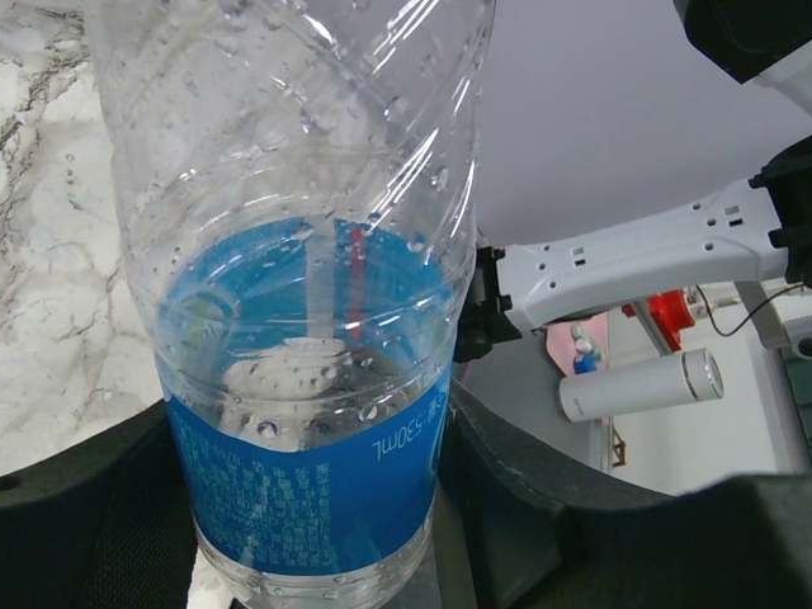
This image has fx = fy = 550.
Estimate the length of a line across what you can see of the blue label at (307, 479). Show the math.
True size: about 4.5 cm
Edge pixels: (191, 493), (437, 465)
Size in the image = sqrt((437 - 191)^2 + (493 - 465)^2) = 248 px
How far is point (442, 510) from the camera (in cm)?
11.8
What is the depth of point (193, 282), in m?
0.084
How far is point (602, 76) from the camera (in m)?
0.629
